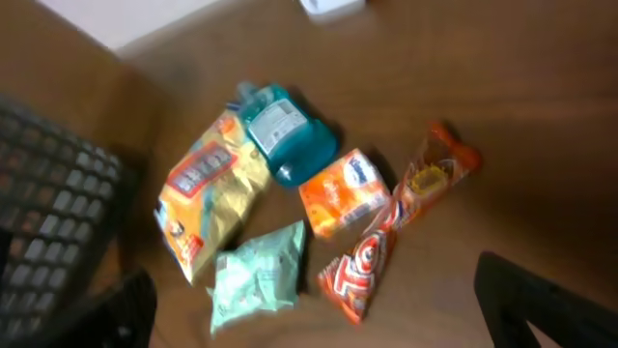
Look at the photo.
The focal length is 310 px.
In this picture, the red-orange snack bar is positioned, with respect to the teal bottle, to the right.
In this picture, the small orange packet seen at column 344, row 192 is positioned, with respect to the red-orange snack bar, to the left.
